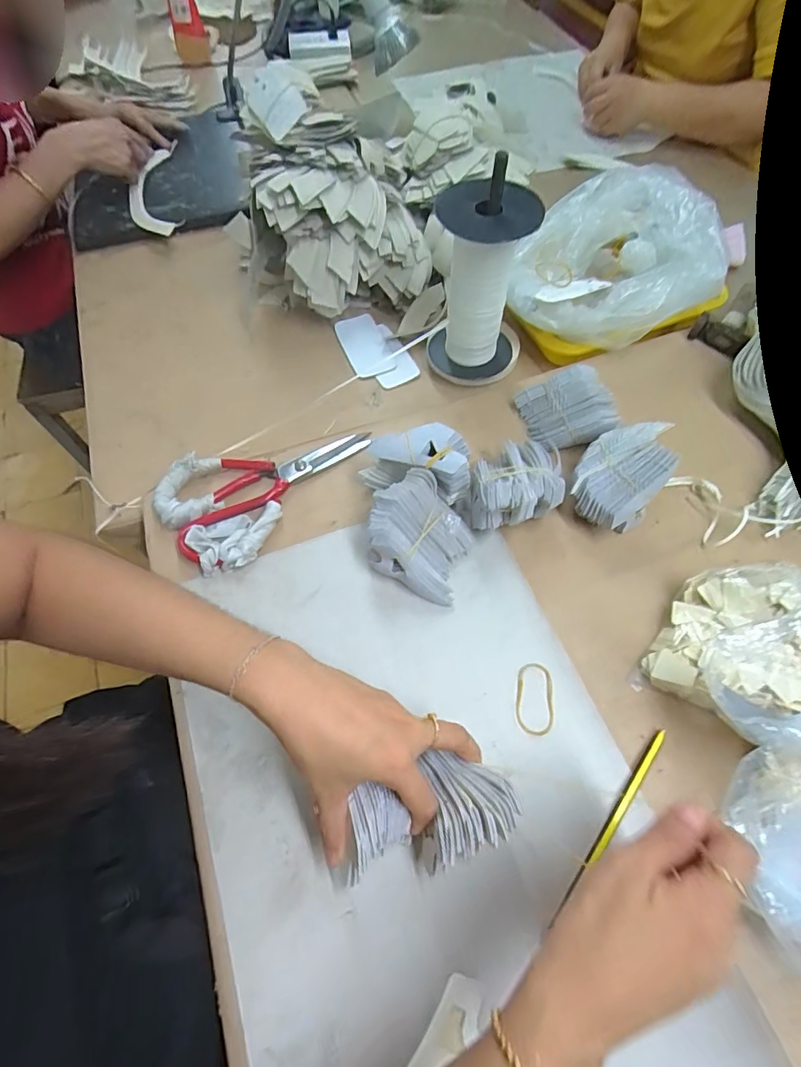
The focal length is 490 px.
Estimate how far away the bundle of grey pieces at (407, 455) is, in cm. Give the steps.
Edge pixels: (359, 473), (469, 473)
Physical size ~ 10.1 cm
Apparent size = 469 - 359 = 110 px
Depth = focal length * physical size / apparent size = 490 * 10.1 / 110 = 45.0 cm
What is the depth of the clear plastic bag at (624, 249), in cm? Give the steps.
Edge pixels: (506, 308), (720, 217)
Physical size ~ 26.8 cm
Apparent size = sqrt((720 - 506)**2 + (308 - 217)**2) = 233 px
Depth = focal length * physical size / apparent size = 490 * 26.8 / 233 = 56.4 cm
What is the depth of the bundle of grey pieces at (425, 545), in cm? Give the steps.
Edge pixels: (422, 468), (422, 598)
Physical size ~ 11.4 cm
Apparent size = 598 - 468 = 130 px
Depth = focal length * physical size / apparent size = 490 * 11.4 / 130 = 43.0 cm
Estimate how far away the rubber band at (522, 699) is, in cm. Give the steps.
Edge pixels: (535, 662), (534, 737)
Physical size ~ 6.0 cm
Apparent size = sqrt((535 - 534)**2 + (737 - 662)**2) = 75 px
Depth = focal length * physical size / apparent size = 490 * 6.0 / 75 = 39.2 cm
